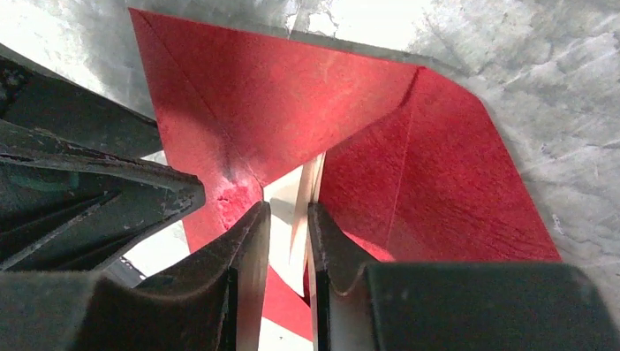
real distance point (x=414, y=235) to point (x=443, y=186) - 2.3 centimetres
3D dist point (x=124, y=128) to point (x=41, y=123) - 3.1 centimetres
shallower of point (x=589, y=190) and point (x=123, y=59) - Point (x=589, y=190)
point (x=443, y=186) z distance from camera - 11.4 centimetres
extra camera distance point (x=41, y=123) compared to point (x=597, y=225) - 3.9 centimetres
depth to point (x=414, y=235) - 13.0 centimetres
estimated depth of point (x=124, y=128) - 16.4 centimetres
